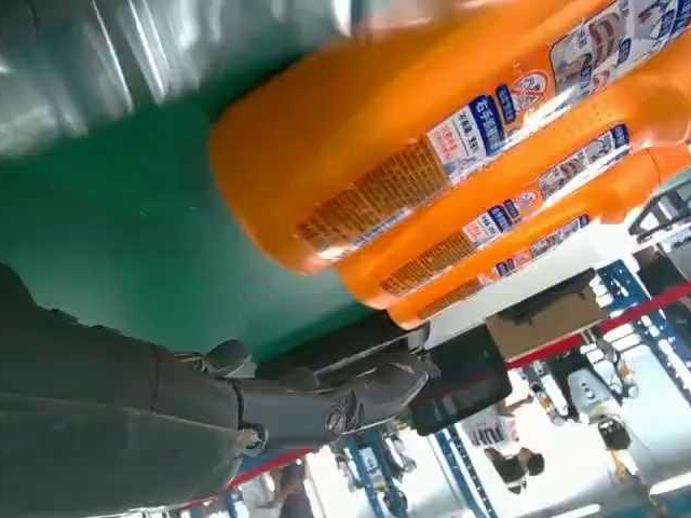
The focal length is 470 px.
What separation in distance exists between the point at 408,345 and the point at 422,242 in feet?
1.523

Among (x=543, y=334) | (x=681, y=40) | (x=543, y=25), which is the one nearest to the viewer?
(x=543, y=25)

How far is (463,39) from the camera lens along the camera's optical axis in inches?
6.24

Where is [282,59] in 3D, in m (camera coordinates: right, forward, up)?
(-0.027, 0.193, 0.083)

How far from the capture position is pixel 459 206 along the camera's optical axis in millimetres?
272

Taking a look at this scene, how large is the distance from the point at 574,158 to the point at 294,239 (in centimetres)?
17.1

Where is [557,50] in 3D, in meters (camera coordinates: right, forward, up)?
(0.071, 0.164, 0.071)

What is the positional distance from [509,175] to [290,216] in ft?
0.466

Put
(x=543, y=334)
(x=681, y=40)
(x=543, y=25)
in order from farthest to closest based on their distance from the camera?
(x=543, y=334), (x=681, y=40), (x=543, y=25)

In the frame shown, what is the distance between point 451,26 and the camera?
15.9 cm

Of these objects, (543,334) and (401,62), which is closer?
(401,62)

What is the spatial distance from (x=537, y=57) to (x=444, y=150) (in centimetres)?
4.2

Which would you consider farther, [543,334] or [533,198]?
[543,334]

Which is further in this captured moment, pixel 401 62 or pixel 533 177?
pixel 533 177

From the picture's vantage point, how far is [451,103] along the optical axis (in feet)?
0.543

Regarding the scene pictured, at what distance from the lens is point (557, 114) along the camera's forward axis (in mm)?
197

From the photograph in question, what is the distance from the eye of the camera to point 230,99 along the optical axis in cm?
20.4

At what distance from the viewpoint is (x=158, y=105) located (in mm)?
191

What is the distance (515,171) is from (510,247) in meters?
0.134

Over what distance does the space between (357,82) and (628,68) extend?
108 millimetres

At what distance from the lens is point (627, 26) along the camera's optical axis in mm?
165

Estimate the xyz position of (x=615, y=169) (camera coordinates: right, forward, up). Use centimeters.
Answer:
(20.4, 37.0, 6.7)

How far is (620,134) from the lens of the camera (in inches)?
10.32
